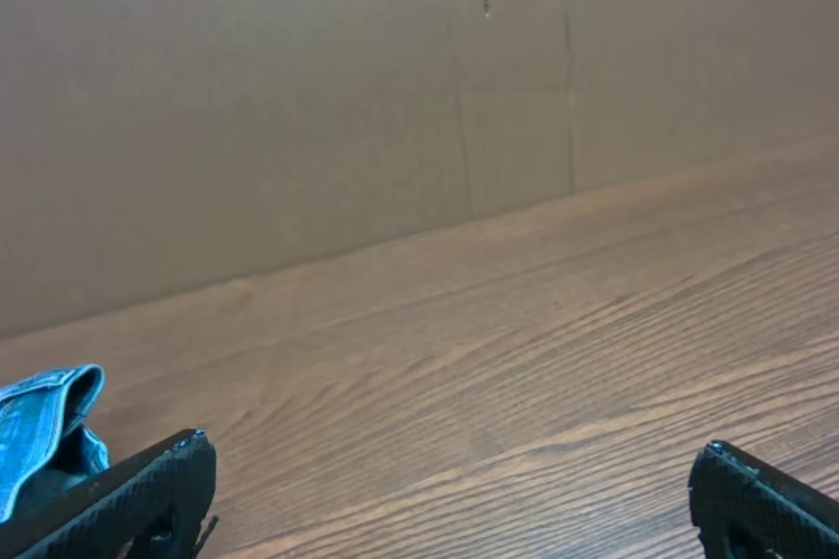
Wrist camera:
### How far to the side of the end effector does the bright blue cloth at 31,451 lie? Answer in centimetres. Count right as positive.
-22.2

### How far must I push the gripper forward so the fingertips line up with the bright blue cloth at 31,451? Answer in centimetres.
12.4

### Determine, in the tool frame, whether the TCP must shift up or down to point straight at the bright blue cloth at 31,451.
down

